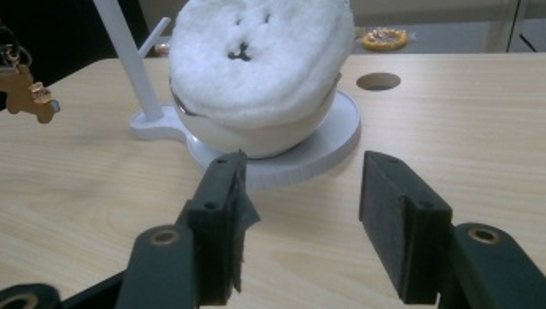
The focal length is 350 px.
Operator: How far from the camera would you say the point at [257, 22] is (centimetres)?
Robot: Estimated at 23.0 centimetres.
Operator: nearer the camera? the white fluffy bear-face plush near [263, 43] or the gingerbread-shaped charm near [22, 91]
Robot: That would be the white fluffy bear-face plush.
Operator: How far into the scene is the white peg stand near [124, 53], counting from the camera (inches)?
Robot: Somewhere near 13.5 inches.
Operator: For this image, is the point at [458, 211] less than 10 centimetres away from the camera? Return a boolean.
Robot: False
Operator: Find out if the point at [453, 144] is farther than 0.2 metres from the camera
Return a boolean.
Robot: True
